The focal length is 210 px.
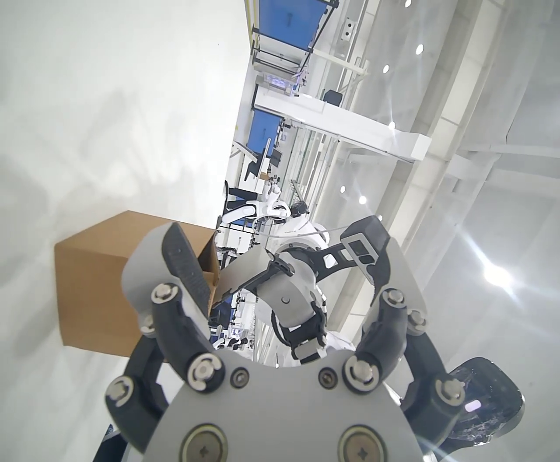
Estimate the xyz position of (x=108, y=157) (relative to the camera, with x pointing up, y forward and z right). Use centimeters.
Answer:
(5.2, 14.2, -12.6)

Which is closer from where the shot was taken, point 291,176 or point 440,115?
point 440,115

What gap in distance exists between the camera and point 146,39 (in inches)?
5.72

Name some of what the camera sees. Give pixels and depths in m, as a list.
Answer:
- carton (96, 289): 0.120 m

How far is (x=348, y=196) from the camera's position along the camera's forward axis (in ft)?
19.885

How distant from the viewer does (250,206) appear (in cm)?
296.5

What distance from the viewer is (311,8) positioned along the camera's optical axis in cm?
249.7

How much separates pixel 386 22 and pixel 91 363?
23.437 ft

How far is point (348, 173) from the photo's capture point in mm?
6053

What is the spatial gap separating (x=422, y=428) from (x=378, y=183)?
5835 millimetres

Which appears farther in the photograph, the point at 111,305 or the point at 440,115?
the point at 440,115

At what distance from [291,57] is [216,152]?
4.574 meters

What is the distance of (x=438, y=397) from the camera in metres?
0.061

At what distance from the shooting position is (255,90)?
14.406 feet

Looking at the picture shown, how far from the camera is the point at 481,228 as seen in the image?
3677 mm

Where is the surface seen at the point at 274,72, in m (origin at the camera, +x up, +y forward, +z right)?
(3.378, 4.347, -0.250)

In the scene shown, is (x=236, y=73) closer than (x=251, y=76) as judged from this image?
Yes

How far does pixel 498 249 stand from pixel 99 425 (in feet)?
16.609
